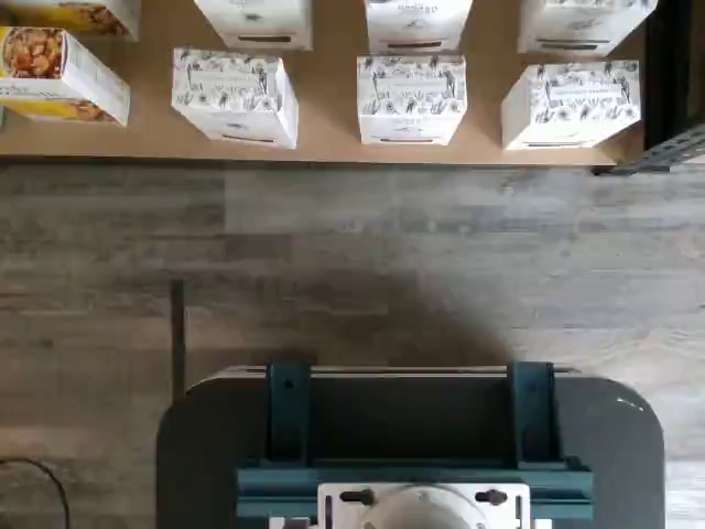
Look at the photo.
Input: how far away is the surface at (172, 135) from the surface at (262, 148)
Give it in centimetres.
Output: 13.1 cm
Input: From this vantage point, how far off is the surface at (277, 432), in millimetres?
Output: 622 mm
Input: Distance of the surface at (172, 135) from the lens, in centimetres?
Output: 94.7 cm
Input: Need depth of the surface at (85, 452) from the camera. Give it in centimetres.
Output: 101.7 cm
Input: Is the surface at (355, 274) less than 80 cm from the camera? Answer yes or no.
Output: no
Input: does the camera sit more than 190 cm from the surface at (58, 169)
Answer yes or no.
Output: no
